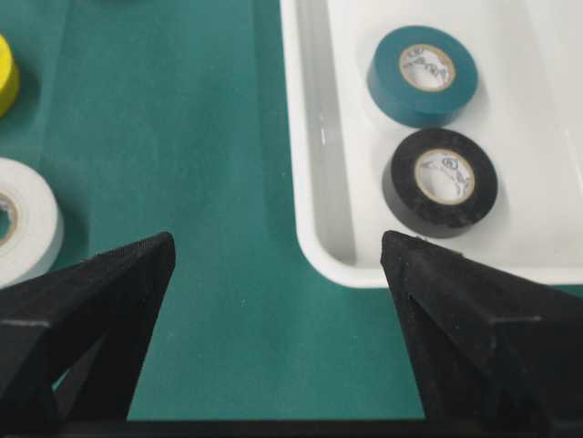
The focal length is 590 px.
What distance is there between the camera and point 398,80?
377 mm

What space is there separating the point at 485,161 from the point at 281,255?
0.139m

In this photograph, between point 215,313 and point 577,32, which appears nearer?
point 215,313

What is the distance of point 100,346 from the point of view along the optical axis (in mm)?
126

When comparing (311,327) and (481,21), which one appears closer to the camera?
(311,327)

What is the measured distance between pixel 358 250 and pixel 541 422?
0.269m

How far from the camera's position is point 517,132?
1.306ft

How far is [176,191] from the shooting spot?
1.139ft

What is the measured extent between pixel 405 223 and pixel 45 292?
27.5 centimetres

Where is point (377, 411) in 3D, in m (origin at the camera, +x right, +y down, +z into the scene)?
(0.048, 0.096, 0.313)

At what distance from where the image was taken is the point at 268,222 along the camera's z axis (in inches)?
13.66

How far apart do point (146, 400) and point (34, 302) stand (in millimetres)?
216

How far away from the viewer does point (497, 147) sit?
39.1 cm

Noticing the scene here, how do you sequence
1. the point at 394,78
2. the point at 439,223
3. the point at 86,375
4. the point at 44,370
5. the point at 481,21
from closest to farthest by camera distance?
1. the point at 44,370
2. the point at 86,375
3. the point at 439,223
4. the point at 394,78
5. the point at 481,21

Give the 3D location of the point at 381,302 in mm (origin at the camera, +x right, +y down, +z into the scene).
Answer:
(53, 42, 337)

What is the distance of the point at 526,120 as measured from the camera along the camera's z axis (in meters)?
0.403

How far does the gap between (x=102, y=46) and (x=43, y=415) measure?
330 millimetres

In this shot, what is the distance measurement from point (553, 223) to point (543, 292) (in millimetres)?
300

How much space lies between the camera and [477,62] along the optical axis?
16.44 inches

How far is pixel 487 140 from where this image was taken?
392mm

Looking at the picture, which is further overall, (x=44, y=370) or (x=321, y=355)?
(x=321, y=355)

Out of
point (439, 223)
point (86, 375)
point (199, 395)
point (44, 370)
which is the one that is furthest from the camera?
point (439, 223)

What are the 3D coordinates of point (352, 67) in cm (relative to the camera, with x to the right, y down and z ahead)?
(4.3, -10.9, 39.9)
